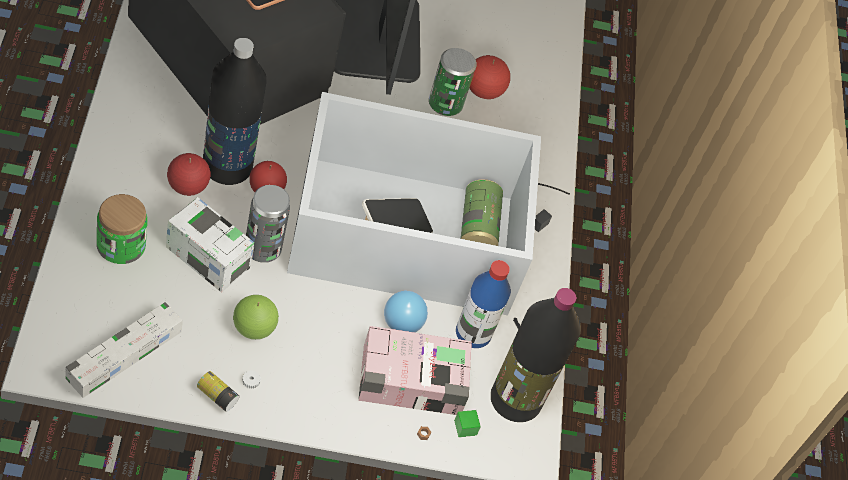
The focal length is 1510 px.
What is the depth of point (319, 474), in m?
2.993
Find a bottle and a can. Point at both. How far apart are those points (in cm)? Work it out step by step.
Bottle: at (234, 115), depth ≈ 244.6 cm
Can: at (482, 212), depth ≈ 258.1 cm
Difference across the image ≈ 43.6 cm
Depth difference = 258.1 - 244.6 = 13.5 cm
Total distance = sqrt(difference across the image^2 + depth difference^2) = sqrt(43.6^2 + 13.5^2) = 45.6 cm
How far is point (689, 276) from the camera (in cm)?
292.5
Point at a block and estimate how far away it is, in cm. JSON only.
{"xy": [467, 423], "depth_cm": 238.2}
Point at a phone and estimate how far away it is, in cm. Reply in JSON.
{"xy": [398, 213], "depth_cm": 256.6}
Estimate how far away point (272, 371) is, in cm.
240.5
